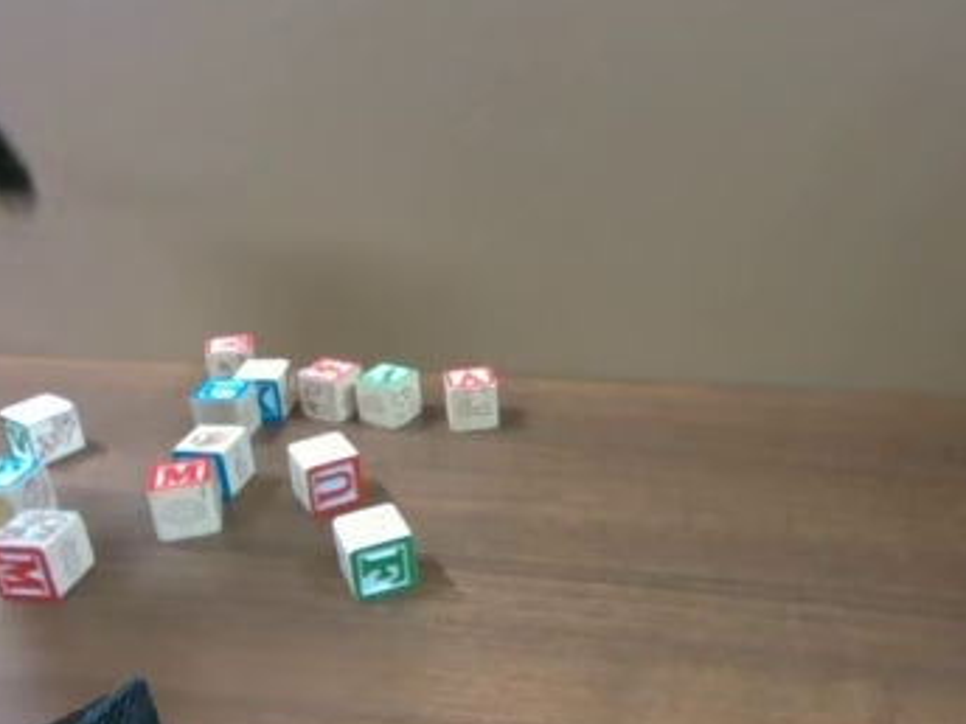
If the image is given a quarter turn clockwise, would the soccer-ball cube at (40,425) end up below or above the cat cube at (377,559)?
above
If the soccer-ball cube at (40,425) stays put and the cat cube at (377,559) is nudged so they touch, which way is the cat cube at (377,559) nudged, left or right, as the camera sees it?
left
